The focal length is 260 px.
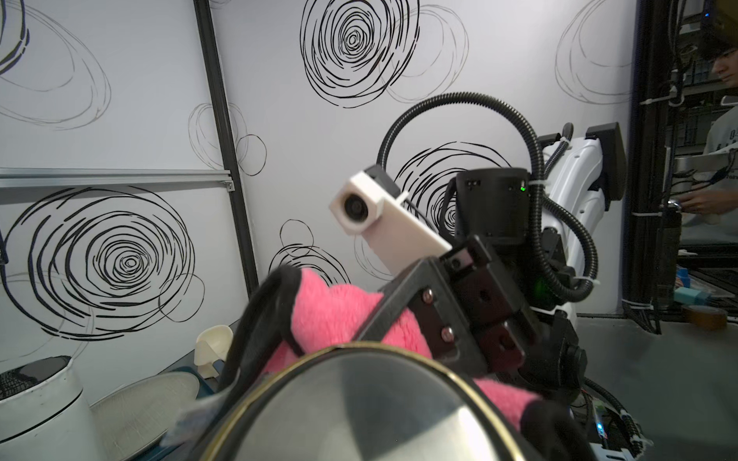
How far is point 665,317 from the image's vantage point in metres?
0.556

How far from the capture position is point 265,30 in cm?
72.7

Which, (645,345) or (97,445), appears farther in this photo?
(645,345)

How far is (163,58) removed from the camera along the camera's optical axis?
0.664m

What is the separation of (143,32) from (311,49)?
39.4cm

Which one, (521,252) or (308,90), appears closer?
(521,252)

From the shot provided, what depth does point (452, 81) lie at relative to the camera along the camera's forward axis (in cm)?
61.0

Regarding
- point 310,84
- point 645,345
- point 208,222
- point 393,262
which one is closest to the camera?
point 393,262

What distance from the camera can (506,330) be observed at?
0.134 metres

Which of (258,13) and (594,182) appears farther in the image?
(258,13)

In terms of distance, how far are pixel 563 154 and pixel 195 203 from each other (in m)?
0.837

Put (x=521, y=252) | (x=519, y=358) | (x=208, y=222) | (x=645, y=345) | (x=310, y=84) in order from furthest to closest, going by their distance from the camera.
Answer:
1. (x=208, y=222)
2. (x=310, y=84)
3. (x=645, y=345)
4. (x=521, y=252)
5. (x=519, y=358)

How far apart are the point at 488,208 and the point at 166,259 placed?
0.756m

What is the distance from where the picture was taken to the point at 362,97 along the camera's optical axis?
0.678m

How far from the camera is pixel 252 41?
0.744m

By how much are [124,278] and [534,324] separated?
76.4 cm

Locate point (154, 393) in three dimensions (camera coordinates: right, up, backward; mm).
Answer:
(-410, -291, -489)

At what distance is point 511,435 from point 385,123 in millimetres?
683

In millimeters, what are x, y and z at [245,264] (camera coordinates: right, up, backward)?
(-416, -106, -868)

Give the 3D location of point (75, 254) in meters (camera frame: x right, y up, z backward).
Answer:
(-0.572, -0.043, -0.499)

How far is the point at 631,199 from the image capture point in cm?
54.1

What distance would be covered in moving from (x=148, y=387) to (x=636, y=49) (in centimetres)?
111.8

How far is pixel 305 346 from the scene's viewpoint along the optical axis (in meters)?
0.104
